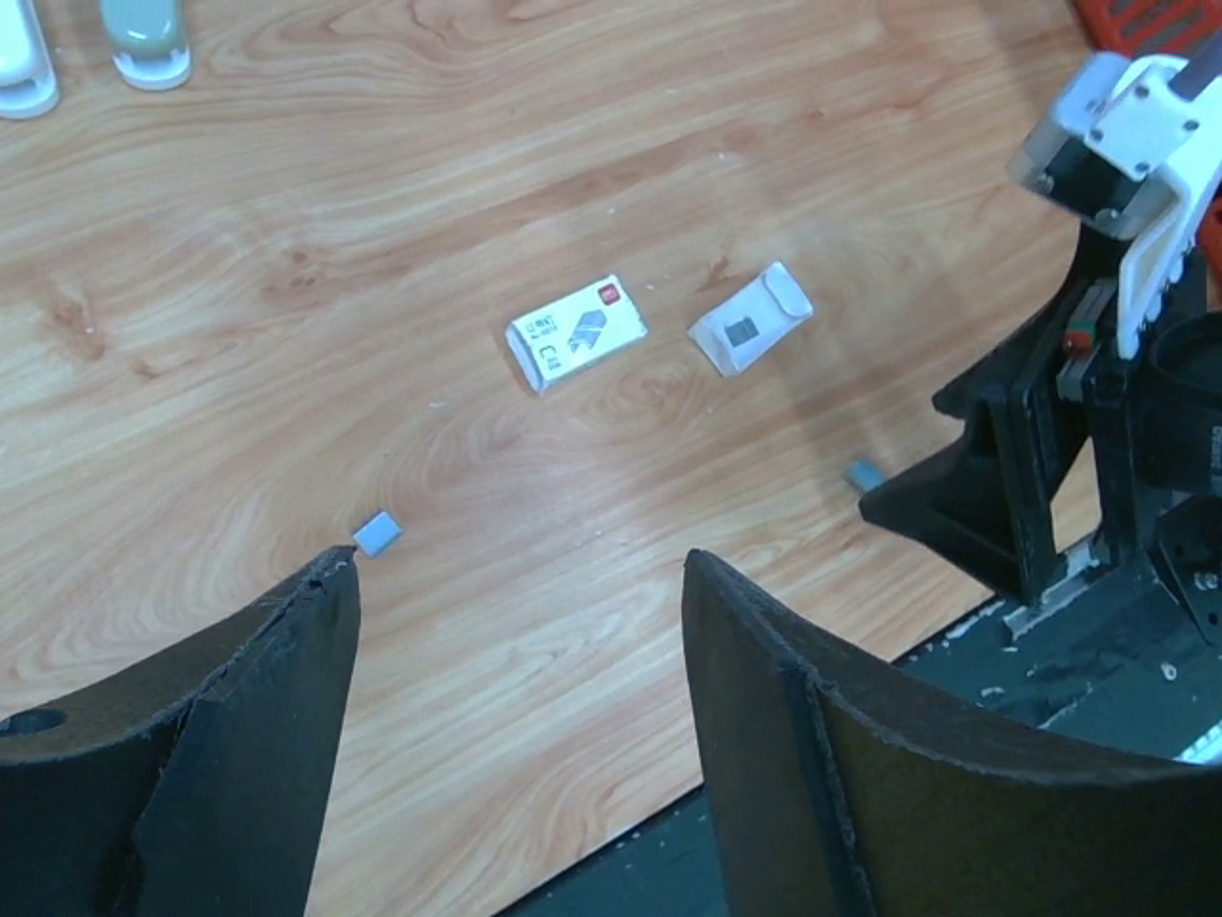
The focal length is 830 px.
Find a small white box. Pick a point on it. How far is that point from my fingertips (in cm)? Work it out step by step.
Where the fingertips would meet: pixel (518, 563), depth ~ 14.9 cm
Small white box: pixel (587, 325), depth ~ 35.8 cm
Forward = object depth - fingertip depth = 35.8 - 14.9 = 20.9 cm
Right of the fingertips ~ 2.8 cm
Down from the fingertips ~ -7.8 cm
Straight-line distance = sqrt(forward**2 + right**2 + down**2) = sqrt(20.9**2 + 2.8**2 + (-7.8)**2) = 22.5 cm
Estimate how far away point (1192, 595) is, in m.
0.432
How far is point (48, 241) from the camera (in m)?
0.325
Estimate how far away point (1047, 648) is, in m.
0.411
